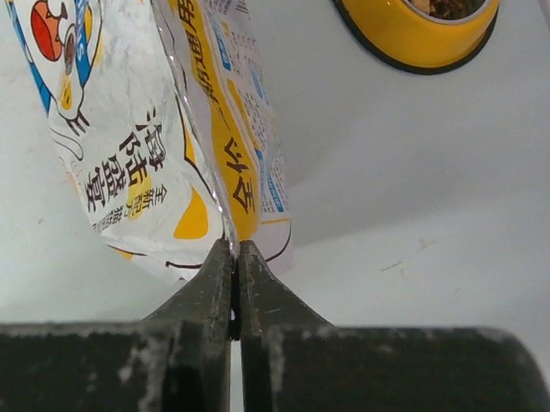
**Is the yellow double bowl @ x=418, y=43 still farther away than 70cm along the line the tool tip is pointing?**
No

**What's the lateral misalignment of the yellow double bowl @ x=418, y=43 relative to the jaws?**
8in to the right

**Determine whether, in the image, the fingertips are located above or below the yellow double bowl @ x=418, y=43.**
Below

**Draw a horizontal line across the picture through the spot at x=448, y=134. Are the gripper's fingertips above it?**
No

